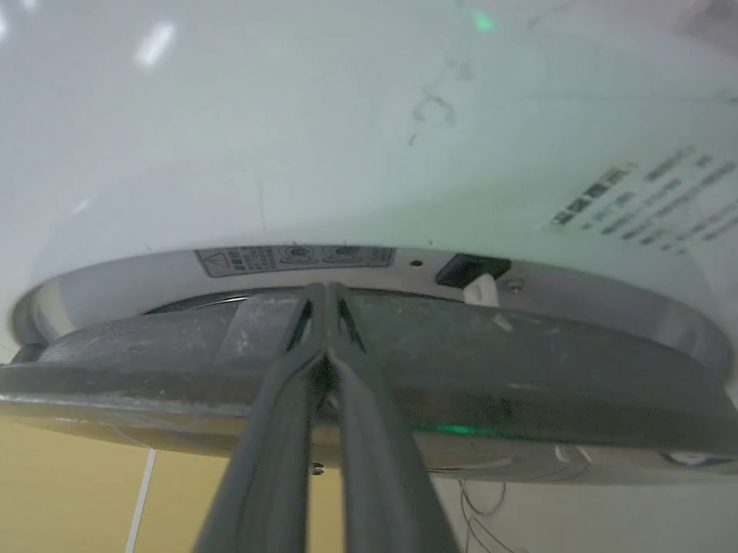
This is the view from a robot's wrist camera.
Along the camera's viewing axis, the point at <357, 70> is 68 mm out.
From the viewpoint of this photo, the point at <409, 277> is 157 mm away.
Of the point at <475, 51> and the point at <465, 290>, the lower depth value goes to the point at <475, 51>.
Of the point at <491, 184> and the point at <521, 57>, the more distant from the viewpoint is the point at <491, 184>.
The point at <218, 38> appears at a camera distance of 61 mm.
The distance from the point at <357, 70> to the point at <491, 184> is 45 mm.
